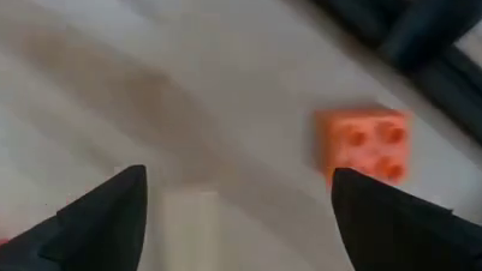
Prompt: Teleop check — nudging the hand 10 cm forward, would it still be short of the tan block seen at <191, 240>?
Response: no

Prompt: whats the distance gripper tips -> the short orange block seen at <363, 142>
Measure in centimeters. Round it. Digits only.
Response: 8

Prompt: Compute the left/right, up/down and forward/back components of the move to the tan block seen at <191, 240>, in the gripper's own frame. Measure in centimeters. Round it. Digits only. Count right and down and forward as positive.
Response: [-2, 7, 6]

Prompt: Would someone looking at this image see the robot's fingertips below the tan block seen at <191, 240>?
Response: no

